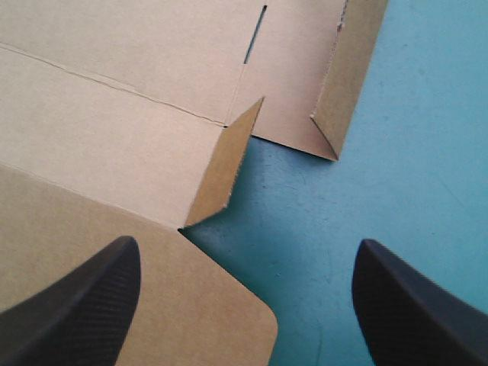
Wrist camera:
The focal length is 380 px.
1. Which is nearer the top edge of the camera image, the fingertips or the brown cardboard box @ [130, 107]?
The brown cardboard box @ [130, 107] is nearer the top of the camera image than the fingertips.
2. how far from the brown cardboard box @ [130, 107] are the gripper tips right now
Close to 26.3 centimeters.
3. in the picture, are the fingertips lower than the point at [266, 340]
No.
